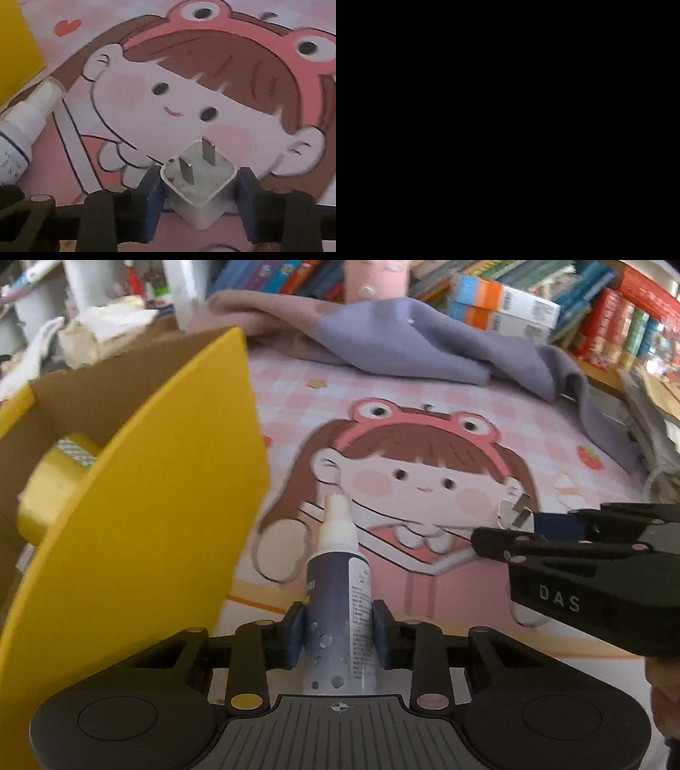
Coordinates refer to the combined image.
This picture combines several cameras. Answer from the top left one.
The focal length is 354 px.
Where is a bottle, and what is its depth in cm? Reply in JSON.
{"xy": [6, 141], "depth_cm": 15.5}
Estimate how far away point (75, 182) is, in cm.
17.5
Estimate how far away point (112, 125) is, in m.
0.199
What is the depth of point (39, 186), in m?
0.173
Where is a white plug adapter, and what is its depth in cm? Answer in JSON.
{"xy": [198, 188], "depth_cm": 12.5}
